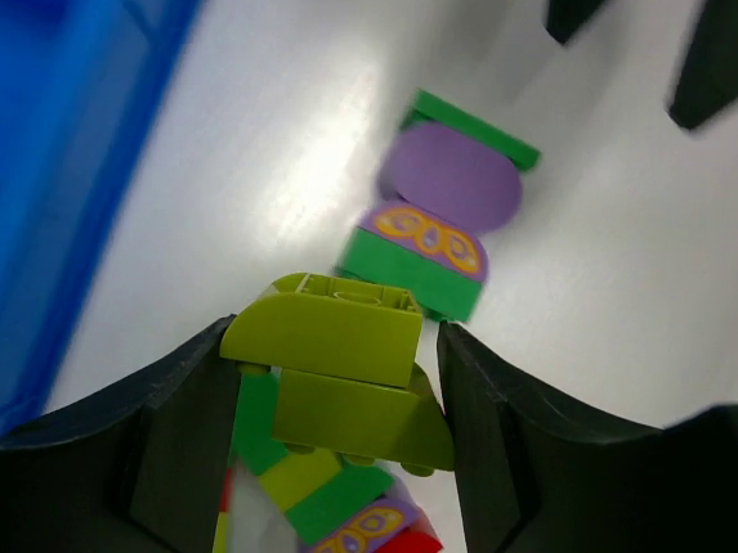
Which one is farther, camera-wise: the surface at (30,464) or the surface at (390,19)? surface at (390,19)
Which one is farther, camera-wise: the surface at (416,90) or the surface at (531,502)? surface at (416,90)
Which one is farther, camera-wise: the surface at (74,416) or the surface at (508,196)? surface at (508,196)
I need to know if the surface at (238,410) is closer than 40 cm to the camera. Yep
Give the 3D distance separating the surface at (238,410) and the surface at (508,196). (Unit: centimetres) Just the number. 14.9
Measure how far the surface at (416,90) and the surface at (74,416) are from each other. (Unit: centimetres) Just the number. 21.7
